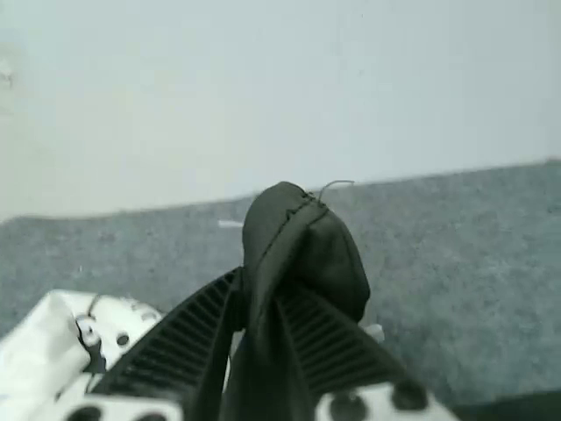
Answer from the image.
The surface at (x=297, y=110) or the surface at (x=124, y=186), farther from camera? Answer: the surface at (x=124, y=186)
Based on this photo, what's the distance between the surface at (x=152, y=220) and the surface at (x=233, y=103) in cm? Answer: about 18.0cm
What's the camera depth reading for the surface at (x=507, y=207) in cm? Answer: about 37.6cm
What's the range from the camera to the surface at (x=460, y=303) in cm? Answer: about 29.2cm
How far away does the surface at (x=330, y=360) sit from the point where this was shot in cm? Answer: about 9.0cm
